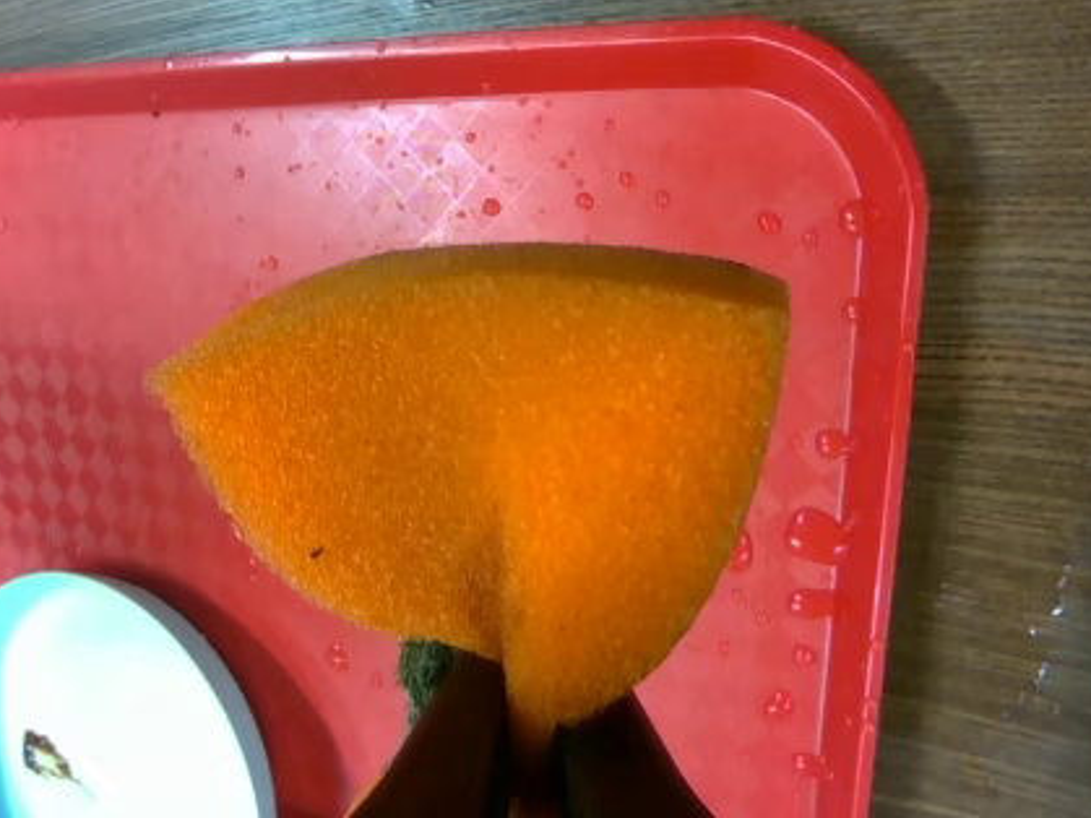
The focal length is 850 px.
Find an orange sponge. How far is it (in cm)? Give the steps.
Position in the image: (475, 415)
Edges: (300, 281), (726, 557)
Apparent span = √((726 - 300)² + (557 - 281)²) = 508 px
True span ≈ 4.8 cm
Distance = focal length · true span / apparent span = 850 · 4.8 / 508 = 8.0 cm
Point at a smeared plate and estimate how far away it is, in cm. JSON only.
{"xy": [100, 725], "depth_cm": 36.7}
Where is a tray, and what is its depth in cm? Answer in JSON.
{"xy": [82, 204], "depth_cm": 30.7}
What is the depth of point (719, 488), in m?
0.075
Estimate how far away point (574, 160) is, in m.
0.229
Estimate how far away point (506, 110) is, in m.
0.233
